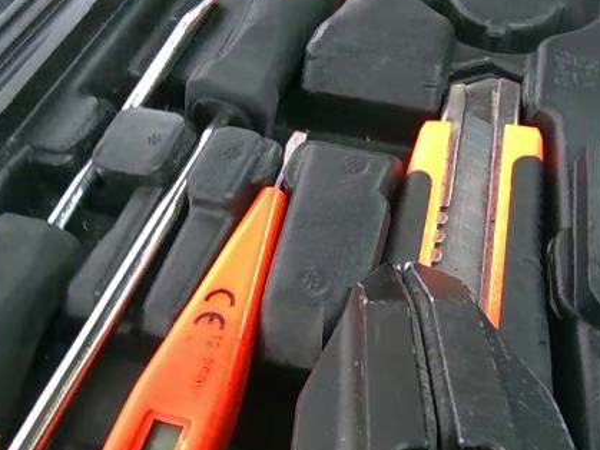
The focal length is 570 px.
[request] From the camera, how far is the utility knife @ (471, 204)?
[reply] Estimated at 114 mm.
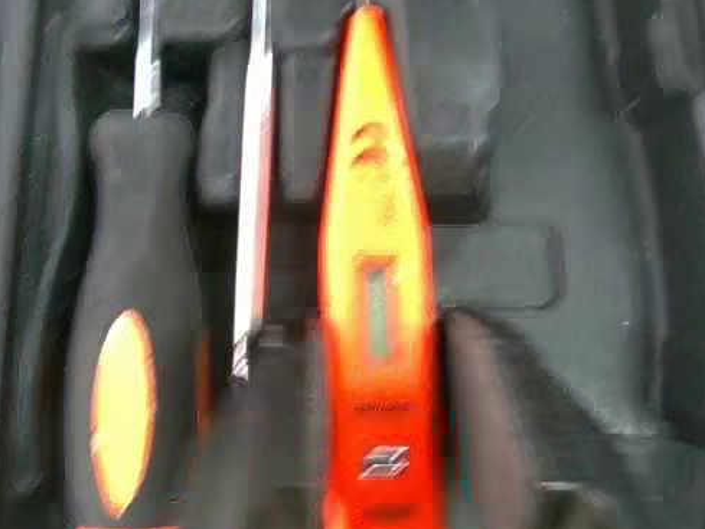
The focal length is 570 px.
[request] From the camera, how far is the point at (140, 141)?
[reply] Estimated at 100 mm.
